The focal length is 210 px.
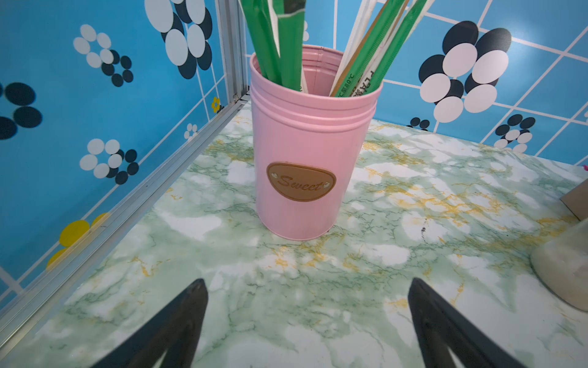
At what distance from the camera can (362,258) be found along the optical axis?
0.223 meters

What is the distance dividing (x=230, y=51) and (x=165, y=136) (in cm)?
21.9

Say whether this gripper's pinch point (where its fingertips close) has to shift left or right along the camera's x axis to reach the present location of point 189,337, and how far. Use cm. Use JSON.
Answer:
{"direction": "left", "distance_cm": 4.6}

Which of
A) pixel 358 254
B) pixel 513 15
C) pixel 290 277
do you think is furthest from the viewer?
pixel 513 15

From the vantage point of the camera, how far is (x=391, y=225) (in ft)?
0.850

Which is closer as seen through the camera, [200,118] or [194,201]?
[194,201]

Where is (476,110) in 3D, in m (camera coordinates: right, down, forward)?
(0.359, -0.117, 0.436)

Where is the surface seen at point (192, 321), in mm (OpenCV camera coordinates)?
(-47, 58, 85)

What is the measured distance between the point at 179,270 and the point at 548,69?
0.640m

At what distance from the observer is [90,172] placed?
0.783 ft

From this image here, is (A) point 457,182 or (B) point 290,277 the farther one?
(A) point 457,182

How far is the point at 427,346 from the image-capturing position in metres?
0.081

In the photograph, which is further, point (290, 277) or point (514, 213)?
point (514, 213)

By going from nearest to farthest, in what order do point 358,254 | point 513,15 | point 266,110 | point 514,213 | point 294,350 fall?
point 266,110
point 294,350
point 358,254
point 514,213
point 513,15

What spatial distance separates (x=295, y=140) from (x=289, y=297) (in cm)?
13.6

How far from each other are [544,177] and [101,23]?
0.691m

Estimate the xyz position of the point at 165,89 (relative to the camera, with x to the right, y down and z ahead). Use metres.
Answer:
(-0.216, -0.115, 0.313)

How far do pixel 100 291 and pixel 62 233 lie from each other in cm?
11.2

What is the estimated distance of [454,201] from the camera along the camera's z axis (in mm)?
302

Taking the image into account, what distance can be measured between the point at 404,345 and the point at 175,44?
447 millimetres

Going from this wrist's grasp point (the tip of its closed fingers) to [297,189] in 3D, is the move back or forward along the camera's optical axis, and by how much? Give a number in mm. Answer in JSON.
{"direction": "forward", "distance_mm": 78}

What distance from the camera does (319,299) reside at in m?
0.190

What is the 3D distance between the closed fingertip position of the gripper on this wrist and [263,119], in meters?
0.105

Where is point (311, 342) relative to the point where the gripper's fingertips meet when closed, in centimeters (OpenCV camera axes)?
(0.5, 8.0, 7.3)

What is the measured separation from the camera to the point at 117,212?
269 mm

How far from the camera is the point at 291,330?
17.1 cm

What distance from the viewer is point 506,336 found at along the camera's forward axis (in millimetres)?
188
